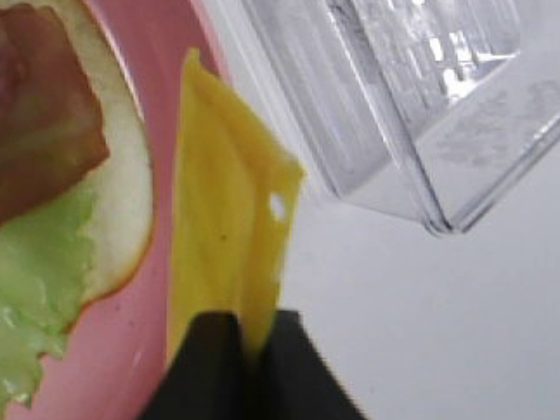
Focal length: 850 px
| larger camera distance the point at (139, 98) or the point at (484, 417) | point at (484, 417) |
| viewer distance to the point at (403, 209) (mm) | 268 |
| line length the point at (484, 417) to the point at (200, 398) (mm) | 283 |
| the point at (196, 400) distance from lens (mm) | 93 |
| the point at (162, 91)/the point at (271, 361) farther from lens | point at (162, 91) |
